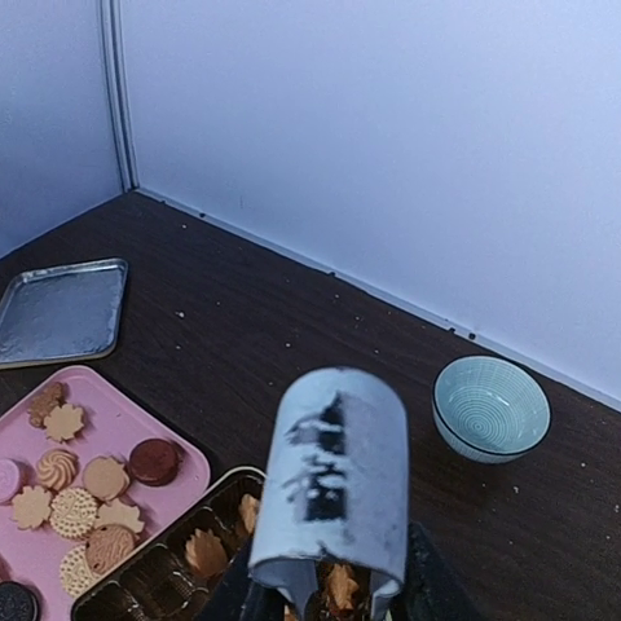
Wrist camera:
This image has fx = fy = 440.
1. To tow the pink round cookie closer to the centre of the photo, which side of it should the rope be tied to, left or right?
Right
2. Pushing it toward the image centre, which direction does the pink round cookie go: left or right?
Right
